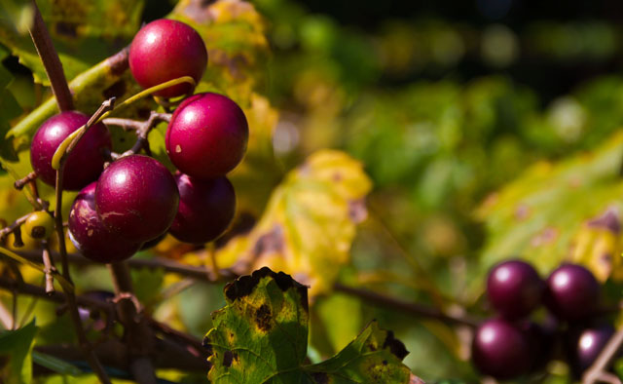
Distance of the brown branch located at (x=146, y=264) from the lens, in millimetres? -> about 443 millimetres
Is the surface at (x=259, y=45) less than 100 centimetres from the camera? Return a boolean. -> true
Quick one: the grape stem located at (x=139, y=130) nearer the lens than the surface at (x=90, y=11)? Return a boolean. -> true
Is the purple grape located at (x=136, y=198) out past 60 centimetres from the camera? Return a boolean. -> false
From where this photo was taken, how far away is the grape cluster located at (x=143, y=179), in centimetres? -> about 30 centimetres
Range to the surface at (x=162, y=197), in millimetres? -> about 307 millimetres
